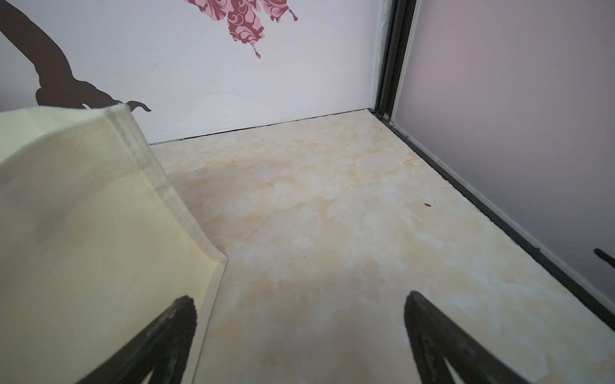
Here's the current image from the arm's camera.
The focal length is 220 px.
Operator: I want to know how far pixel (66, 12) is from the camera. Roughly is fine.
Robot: 34 cm
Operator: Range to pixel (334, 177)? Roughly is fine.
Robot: 32 cm
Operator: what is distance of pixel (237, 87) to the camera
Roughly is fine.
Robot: 44 cm
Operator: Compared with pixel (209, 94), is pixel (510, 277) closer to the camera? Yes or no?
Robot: yes
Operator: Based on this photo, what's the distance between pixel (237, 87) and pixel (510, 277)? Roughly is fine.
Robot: 48 cm
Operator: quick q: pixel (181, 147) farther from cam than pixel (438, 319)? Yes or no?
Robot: yes
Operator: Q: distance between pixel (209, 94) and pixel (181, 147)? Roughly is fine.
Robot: 11 cm
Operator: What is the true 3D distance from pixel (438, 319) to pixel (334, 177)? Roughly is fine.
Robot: 25 cm
